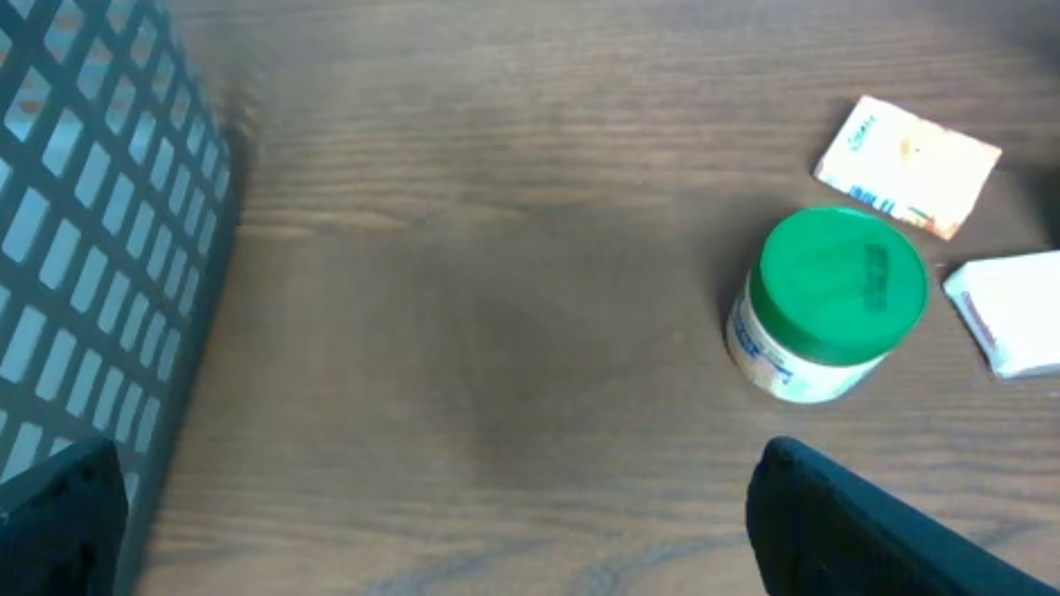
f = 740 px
Splitting the picture with one vertical line so the green-lidded jar and the long white package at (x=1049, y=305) land on different sides, which side gets the green-lidded jar: left or right?
=> left
To hide the long white package, which half of the photo should you cover, the left or right?
=> right
Suppose the green-lidded jar gets flicked horizontally so it leaves the picture as soon as possible. Does it go right or left?
=> right
